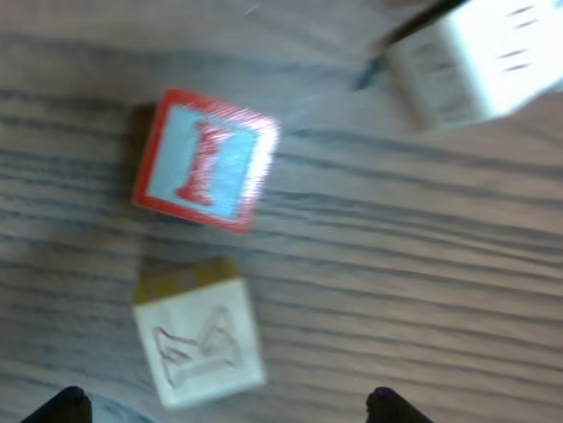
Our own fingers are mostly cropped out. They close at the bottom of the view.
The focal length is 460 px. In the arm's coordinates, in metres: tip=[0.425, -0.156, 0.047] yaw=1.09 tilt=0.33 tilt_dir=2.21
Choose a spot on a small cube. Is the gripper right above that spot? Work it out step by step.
Small cube: at (193, 313)
Where the gripper would land: (203, 366)
Gap right in the picture ≈ -0.003 m
Gap up in the picture ≈ 0.015 m
Picture right, in the arm's axes = (cos(yaw), sin(yaw)) = (cos(1.09), sin(1.09)) = (0.462, 0.887)
Picture up, in the arm's axes = (-sin(yaw), cos(yaw)) = (-0.887, 0.462)
Move = gap right × picture right + gap up × picture up = -0.003 × (0.462, 0.887) + 0.015 × (-0.887, 0.462) = (-0.015, 0.004) m
Target = tip + move = (0.425, -0.156) + (-0.015, 0.004) = (0.410, -0.152) m
Length of the move = √((-0.015)² + 0.004²) = 0.016 m
Lined up (within 0.02 m)? 0.016 < 0.02, so yes
